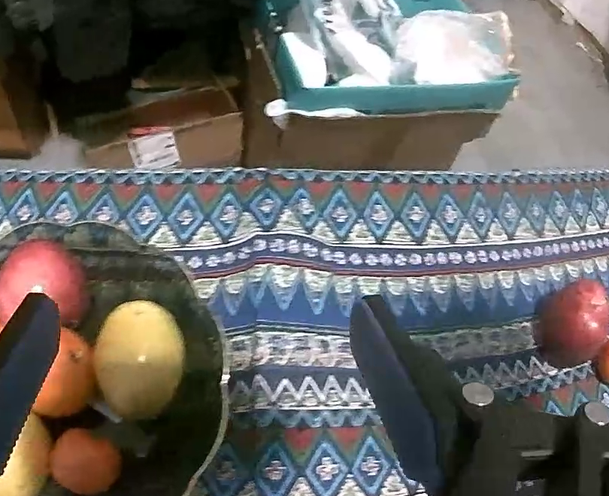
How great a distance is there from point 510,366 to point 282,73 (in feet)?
1.398

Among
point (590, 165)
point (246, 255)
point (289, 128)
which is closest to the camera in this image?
point (246, 255)

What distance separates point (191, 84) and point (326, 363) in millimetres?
647

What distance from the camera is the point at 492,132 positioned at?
1.083 metres

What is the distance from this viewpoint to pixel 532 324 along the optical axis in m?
0.389

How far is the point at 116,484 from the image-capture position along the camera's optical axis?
25.8 centimetres

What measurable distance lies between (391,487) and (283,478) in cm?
8.0

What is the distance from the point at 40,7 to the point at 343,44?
39.7 cm

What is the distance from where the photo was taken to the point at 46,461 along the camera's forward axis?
0.770 feet

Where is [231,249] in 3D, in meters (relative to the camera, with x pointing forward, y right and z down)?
(0.359, -0.057, 0.001)

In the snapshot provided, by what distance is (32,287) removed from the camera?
0.261m

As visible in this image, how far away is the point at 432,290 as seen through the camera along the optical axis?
1.259 ft

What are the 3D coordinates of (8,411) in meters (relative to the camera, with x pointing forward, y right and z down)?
(0.073, -0.055, 0.035)

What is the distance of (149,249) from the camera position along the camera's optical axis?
0.308 meters

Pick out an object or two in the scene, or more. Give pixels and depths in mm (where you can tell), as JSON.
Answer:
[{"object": "yellow-green pear", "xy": [140, 369], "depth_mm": 257}, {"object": "glass bowl", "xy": [206, 410]}, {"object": "red apple", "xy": [574, 321], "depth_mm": 339}]

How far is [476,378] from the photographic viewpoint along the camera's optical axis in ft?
1.153

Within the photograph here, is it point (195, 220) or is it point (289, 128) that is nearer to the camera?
point (195, 220)

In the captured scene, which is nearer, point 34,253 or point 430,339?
point 34,253
